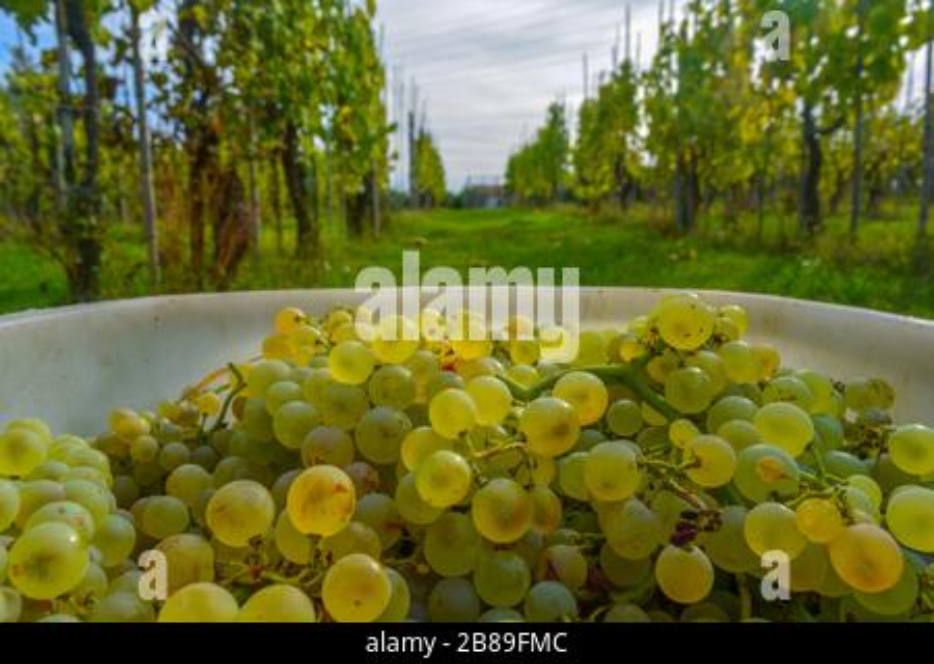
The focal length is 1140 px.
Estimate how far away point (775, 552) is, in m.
0.222
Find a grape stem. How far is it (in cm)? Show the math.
Location: (607, 376)
Endpoints: (501, 378), (679, 413)
Size in pixels = sqrt((679 - 501)**2 + (413 - 378)**2) = 181 px
Real size ~ 4.4 cm
Depth = focal length * real size / size in pixels = 1140 * 4.4 / 181 = 27.7 cm
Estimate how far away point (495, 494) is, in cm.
23.2
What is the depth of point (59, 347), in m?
0.346
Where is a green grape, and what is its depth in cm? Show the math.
Location: (46, 561)
Endpoints: (11, 582), (81, 540)
Size in pixels = sqrt((81 - 11)**2 + (582 - 540)**2) = 82 px
Real size ~ 1.6 cm
Depth = focal length * real size / size in pixels = 1140 * 1.6 / 82 = 22.2 cm
